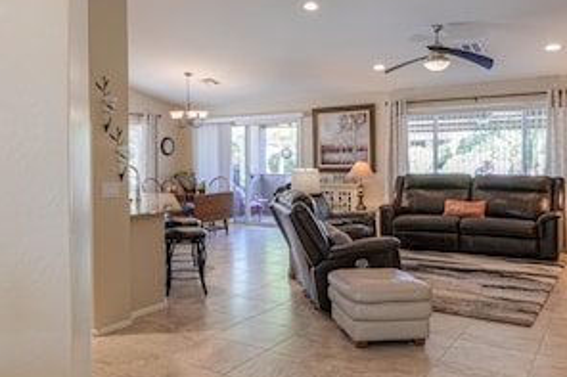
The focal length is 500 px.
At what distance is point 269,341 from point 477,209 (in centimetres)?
453

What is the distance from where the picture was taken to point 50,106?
1.60m

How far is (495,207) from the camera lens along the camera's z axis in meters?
7.27

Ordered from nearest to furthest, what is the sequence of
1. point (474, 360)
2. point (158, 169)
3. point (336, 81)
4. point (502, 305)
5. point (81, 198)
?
point (81, 198), point (474, 360), point (502, 305), point (336, 81), point (158, 169)

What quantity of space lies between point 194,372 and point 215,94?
711 centimetres

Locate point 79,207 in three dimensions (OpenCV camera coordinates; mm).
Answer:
(-827, 73, 1932)

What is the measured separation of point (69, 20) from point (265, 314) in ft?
11.1

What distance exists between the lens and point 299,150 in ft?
31.5

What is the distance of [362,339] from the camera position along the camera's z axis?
3.76 meters

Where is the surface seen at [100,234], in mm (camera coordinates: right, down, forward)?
(-1501, 363, 3936)

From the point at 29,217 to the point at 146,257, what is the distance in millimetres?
2977

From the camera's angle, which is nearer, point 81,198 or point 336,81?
point 81,198

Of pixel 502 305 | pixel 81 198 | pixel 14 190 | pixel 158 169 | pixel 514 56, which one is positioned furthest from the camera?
pixel 158 169

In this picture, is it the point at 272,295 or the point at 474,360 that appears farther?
the point at 272,295

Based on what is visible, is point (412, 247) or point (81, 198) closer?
point (81, 198)

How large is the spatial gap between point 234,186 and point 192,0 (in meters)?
5.42

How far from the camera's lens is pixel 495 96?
7.72 meters

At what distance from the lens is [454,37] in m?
6.18

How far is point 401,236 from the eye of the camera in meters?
7.48

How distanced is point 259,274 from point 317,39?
3.13 meters

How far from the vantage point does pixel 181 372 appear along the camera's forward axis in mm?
3302

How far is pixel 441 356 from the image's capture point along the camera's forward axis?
3688mm

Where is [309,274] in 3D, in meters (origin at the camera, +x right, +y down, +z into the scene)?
(0.20, 0.77, 4.67)
